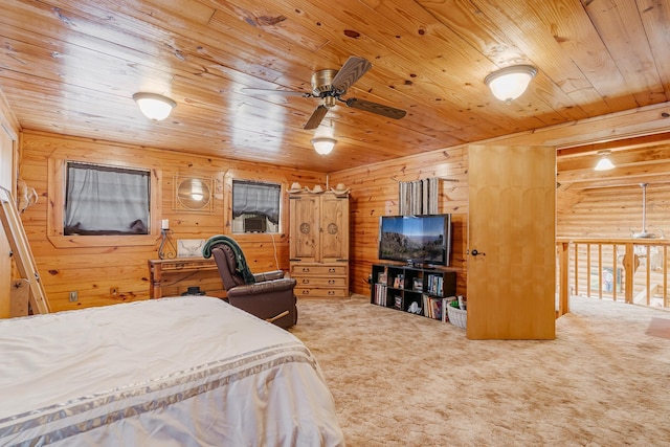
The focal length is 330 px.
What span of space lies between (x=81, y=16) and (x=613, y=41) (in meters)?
2.97

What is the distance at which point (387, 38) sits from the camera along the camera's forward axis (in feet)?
6.38

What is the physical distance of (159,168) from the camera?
4.65 metres

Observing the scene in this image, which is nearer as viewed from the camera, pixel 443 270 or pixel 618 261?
pixel 443 270

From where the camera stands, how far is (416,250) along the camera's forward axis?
4.64 m

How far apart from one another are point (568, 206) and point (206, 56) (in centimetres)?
842

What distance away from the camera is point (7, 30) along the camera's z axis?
6.19 ft

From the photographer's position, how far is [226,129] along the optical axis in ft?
12.2

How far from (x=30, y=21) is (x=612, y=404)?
4.15 meters

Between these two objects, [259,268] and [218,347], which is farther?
[259,268]

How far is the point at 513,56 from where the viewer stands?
7.00ft

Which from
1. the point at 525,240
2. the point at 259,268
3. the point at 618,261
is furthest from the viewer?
the point at 618,261

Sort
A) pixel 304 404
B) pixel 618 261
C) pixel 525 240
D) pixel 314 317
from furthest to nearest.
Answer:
1. pixel 618 261
2. pixel 314 317
3. pixel 525 240
4. pixel 304 404

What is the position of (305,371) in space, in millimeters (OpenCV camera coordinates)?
(-117, 578, 1310)

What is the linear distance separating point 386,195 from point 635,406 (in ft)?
12.6

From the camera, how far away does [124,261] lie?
4367mm

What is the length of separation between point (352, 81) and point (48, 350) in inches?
78.9

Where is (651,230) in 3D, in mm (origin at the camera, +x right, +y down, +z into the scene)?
(6352, 147, 6703)

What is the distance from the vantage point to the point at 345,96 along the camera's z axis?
276 centimetres

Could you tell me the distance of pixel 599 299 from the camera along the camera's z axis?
5.40 metres

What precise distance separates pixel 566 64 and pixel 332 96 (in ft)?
5.19

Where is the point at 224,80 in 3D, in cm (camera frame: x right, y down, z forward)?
(-82, -107, 249)
